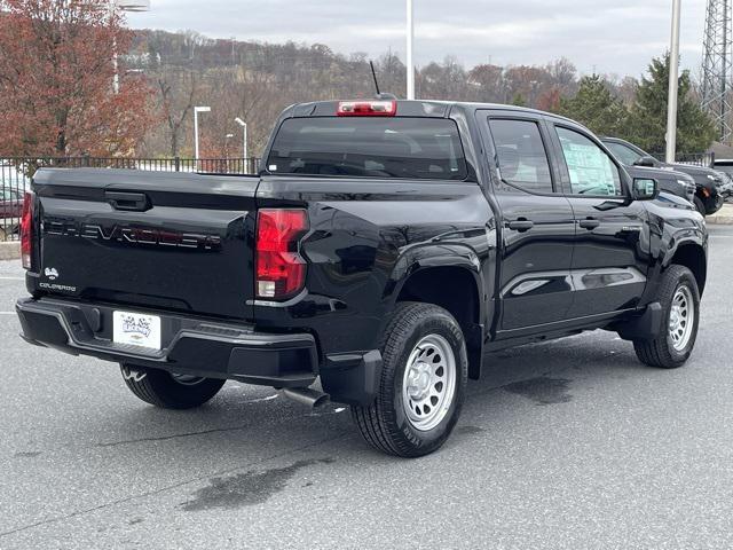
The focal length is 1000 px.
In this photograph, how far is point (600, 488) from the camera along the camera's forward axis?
472cm

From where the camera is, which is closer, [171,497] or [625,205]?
[171,497]

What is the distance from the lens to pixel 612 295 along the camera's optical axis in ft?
22.5

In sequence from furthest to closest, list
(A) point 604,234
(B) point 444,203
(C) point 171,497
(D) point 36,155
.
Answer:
(D) point 36,155, (A) point 604,234, (B) point 444,203, (C) point 171,497

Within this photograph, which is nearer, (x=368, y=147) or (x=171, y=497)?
(x=171, y=497)

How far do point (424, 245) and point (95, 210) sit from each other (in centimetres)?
165

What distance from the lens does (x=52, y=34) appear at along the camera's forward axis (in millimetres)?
19469

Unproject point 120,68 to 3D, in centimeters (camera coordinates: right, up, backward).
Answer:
(-505, 425, -2052)

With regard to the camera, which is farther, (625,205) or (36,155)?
(36,155)

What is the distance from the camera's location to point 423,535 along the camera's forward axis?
4090 millimetres

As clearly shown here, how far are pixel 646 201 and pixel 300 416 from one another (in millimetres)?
3084

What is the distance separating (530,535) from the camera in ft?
13.5

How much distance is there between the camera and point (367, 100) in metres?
6.21

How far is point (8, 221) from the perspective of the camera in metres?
18.0

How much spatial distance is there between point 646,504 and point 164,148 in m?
65.9

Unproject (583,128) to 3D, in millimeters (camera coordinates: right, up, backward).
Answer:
(1486, 1000, -6836)

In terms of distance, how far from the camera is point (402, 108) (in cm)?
606

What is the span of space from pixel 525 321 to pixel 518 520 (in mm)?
1977

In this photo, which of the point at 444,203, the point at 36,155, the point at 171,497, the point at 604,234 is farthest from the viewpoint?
the point at 36,155

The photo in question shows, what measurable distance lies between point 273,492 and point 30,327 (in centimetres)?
161

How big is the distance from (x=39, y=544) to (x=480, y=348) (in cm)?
265

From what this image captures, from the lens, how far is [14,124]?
746 inches

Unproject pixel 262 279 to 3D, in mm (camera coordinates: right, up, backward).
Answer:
(-466, -18, -4484)
